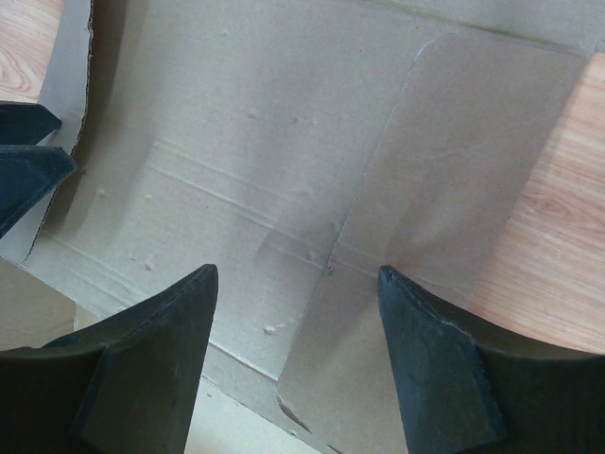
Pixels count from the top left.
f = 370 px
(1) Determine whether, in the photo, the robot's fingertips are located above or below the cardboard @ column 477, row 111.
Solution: below
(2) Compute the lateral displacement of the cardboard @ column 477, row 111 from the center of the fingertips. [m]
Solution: right 0.075 m
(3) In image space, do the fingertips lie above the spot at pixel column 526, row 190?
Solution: no
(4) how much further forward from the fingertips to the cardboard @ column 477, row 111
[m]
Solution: 0.042 m
